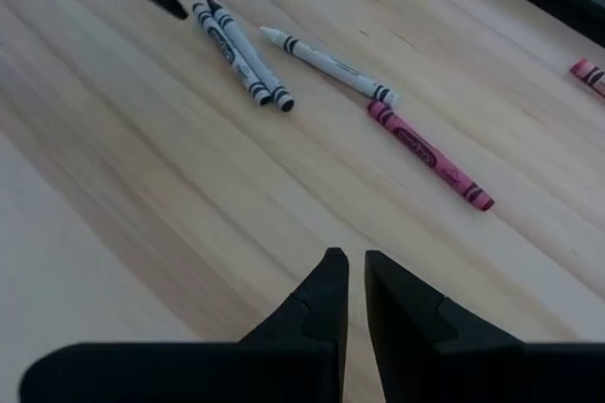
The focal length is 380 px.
Turned upside down, would this picture show the magenta crayon at (594, 73) on the gripper's left? yes
Suppose you stand behind the camera facing the same way. Which shoulder, left or right, is the magenta crayon at (594, 73) closer to? right
